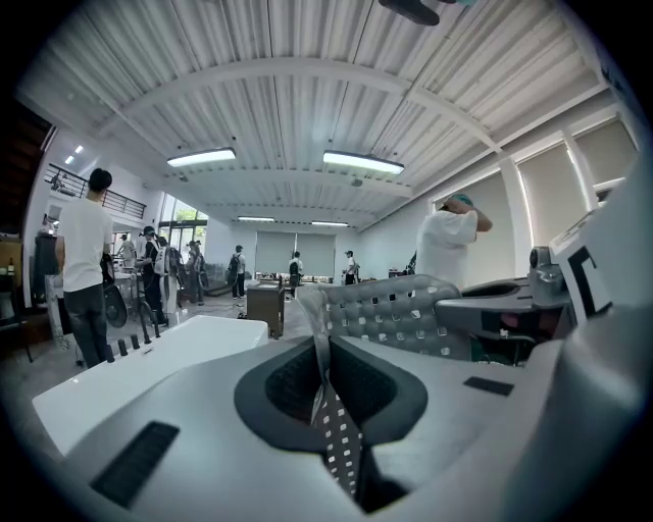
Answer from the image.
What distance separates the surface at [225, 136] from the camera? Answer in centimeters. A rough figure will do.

Approximately 158 cm.

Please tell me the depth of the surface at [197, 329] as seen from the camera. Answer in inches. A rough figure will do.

Approximately 40 in.

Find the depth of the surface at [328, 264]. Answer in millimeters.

Approximately 4986 mm.

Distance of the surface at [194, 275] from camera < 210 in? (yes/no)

Yes.

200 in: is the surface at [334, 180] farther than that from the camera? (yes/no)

No.

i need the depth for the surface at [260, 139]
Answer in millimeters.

Approximately 1759 mm.

